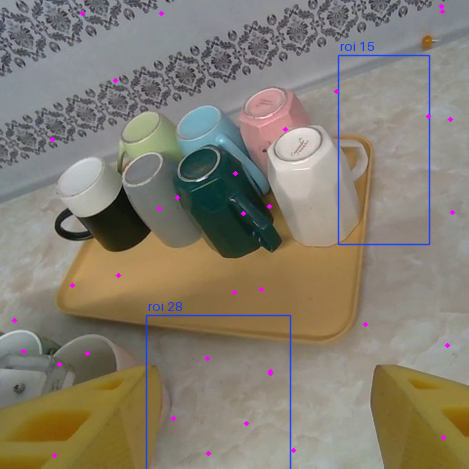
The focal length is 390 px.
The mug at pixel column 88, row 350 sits 0.285 m from the gripper's fingertips.
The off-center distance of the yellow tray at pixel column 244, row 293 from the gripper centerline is 0.020 m to the left.
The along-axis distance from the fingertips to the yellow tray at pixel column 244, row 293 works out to 0.277 m.
